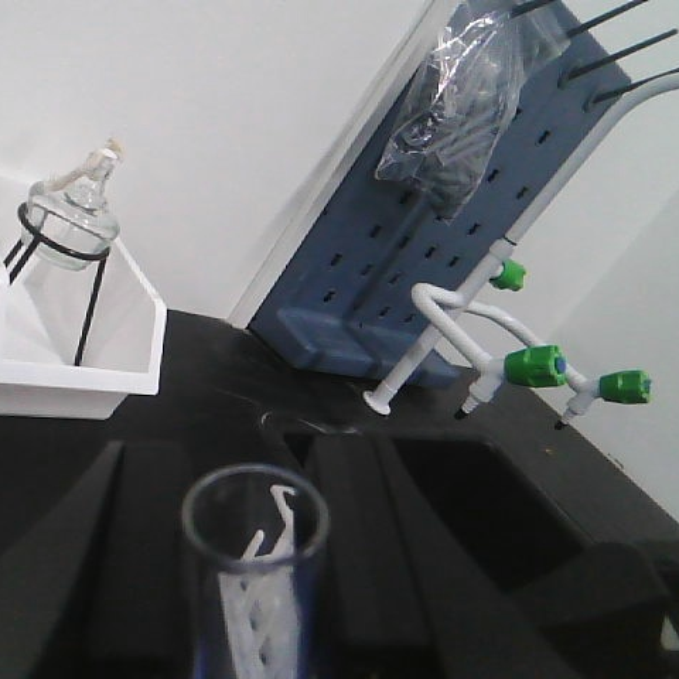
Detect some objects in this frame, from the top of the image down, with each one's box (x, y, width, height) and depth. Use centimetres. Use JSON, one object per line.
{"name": "clear plastic bag", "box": [375, 0, 192, 221], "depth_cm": 78.5}
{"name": "blue plastic object", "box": [250, 34, 381, 352], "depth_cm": 101.4}

